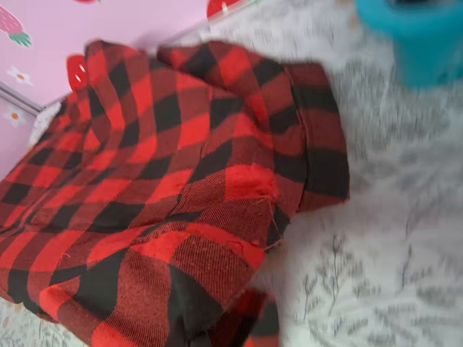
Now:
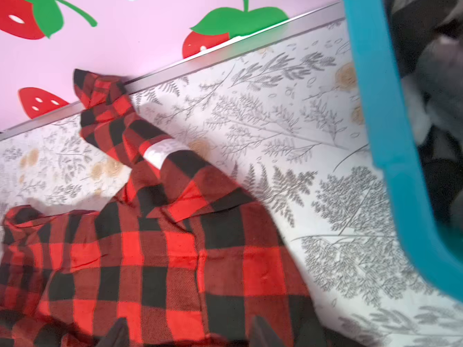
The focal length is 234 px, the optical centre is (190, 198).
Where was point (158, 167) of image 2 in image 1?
moved
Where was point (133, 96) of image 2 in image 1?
hidden
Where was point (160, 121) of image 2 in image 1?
hidden
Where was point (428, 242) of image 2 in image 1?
[379, 6]
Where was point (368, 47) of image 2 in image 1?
out of view
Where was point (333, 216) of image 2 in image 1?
hidden
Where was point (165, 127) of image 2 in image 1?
hidden
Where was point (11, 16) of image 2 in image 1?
out of view
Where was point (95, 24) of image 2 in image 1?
out of view
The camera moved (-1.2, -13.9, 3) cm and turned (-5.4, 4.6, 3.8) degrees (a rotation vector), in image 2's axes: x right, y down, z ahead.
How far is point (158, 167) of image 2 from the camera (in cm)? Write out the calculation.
Same point in image 1: it moved, so can't triangulate
Depth by eye ≈ 26.3 cm
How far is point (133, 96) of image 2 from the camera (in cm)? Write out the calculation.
Same point in image 1: hidden, so can't triangulate
Depth by eye ≈ 37.4 cm
